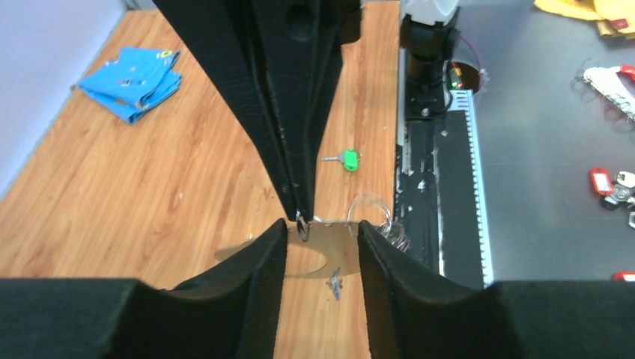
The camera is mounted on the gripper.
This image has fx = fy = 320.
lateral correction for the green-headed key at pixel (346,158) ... right
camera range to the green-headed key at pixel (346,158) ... 53.2 cm
